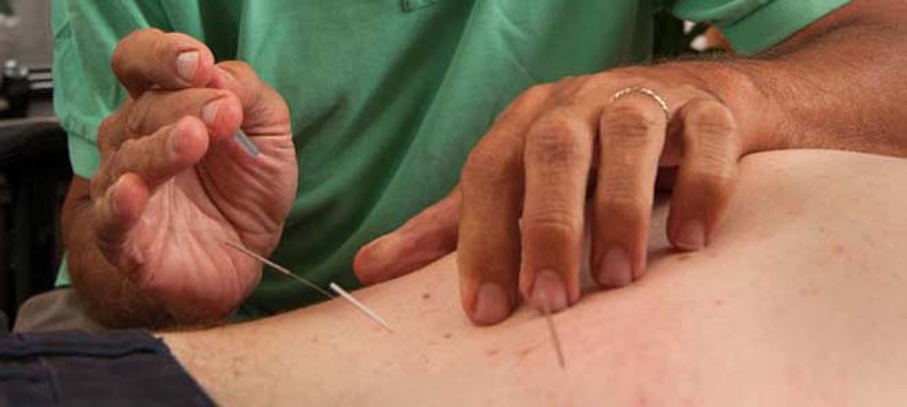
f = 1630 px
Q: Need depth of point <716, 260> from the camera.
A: 55.9 centimetres.
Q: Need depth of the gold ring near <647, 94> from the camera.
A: 58.3 centimetres.
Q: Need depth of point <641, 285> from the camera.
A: 56.0 centimetres.
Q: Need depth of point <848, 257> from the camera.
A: 54.6 centimetres.
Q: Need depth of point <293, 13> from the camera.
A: 86.6 centimetres.
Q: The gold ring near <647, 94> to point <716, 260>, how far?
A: 6.7 centimetres.
